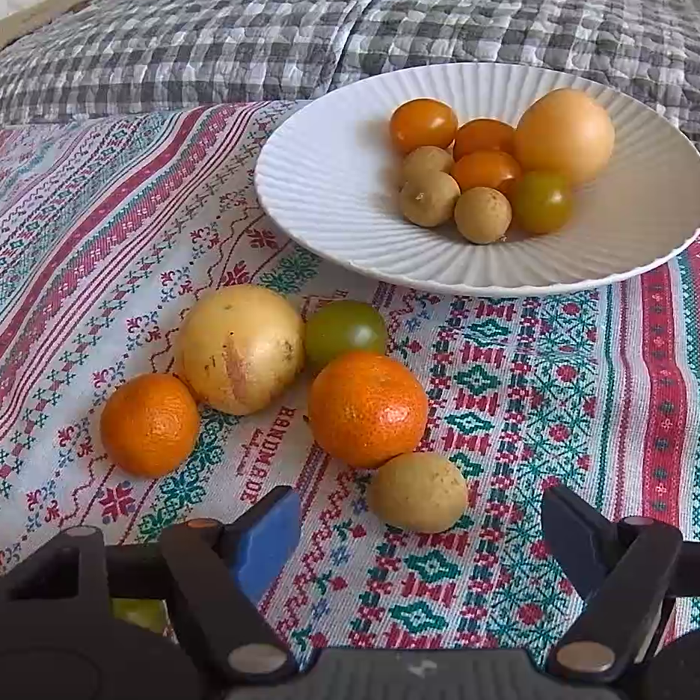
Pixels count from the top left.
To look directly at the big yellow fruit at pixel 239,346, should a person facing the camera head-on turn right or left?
Right.
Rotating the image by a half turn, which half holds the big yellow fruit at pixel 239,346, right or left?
Right.
